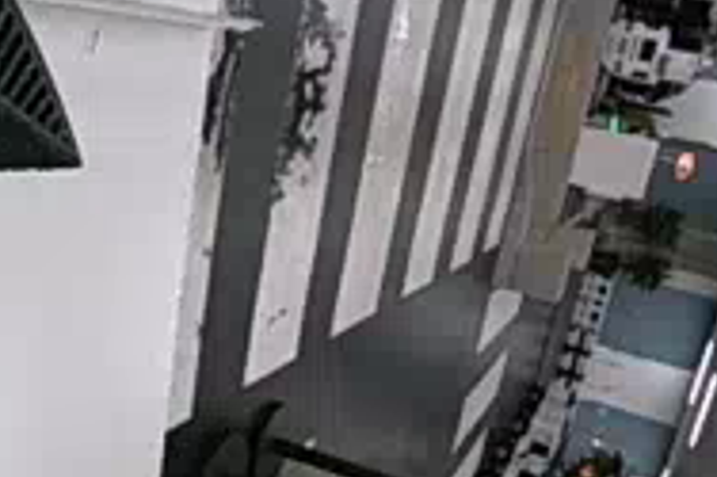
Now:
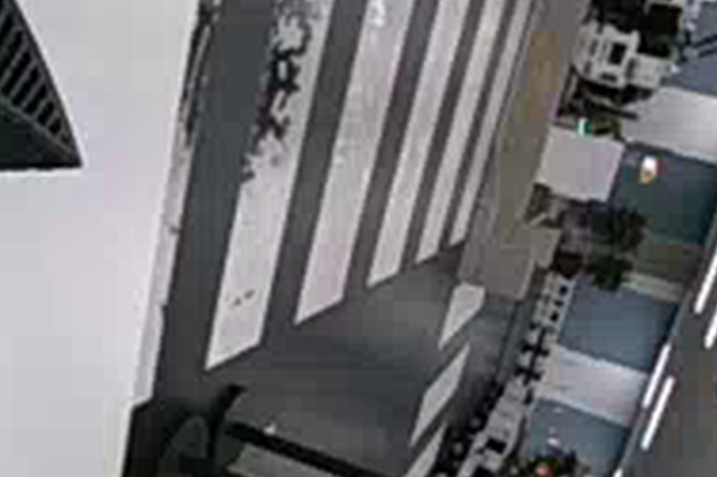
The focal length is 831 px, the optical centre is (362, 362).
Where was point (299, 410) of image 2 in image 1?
[338, 422]
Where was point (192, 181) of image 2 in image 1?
[223, 204]
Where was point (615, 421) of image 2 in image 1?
[661, 420]
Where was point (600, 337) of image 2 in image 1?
[642, 336]
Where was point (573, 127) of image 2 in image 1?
[606, 127]
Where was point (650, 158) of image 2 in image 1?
[686, 153]
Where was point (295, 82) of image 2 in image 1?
[321, 101]
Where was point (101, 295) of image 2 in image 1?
[130, 340]
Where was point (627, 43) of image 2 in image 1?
[657, 39]
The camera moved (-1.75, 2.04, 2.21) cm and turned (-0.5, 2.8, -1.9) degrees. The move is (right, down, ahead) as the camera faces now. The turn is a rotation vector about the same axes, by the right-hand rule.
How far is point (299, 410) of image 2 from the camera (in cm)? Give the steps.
In image 1: (338, 422)
Lens distortion: small
With the camera's turn undone = (338, 422) rotated by (0.5, -2.8, 1.9) degrees = (295, 413)
Parallax in x = 295 - 299 = -4 px, too small to triangulate
Depth by eye ≈ 387.1 cm
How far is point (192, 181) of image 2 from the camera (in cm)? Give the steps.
In image 1: (223, 204)
Lens distortion: small
With the camera's turn undone = (223, 204) rotated by (0.5, -2.8, 1.9) degrees = (186, 190)
Parallax in y = 190 - 181 = 9 px, too small to triangulate
Depth by eye ≈ 222.7 cm
